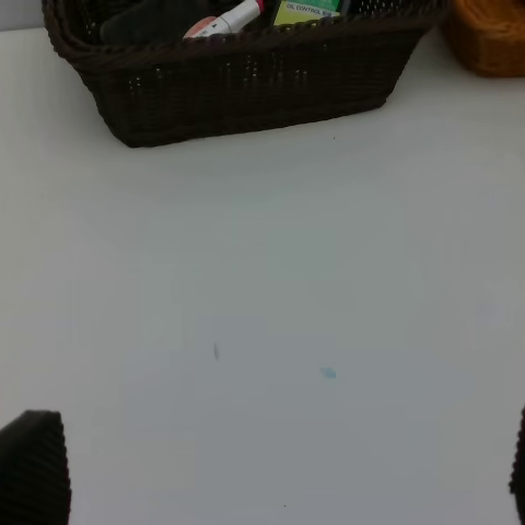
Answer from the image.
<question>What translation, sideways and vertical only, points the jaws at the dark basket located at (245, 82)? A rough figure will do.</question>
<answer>left: 2cm, up: 1cm</answer>
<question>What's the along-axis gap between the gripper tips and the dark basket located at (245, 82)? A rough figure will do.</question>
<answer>41cm</answer>
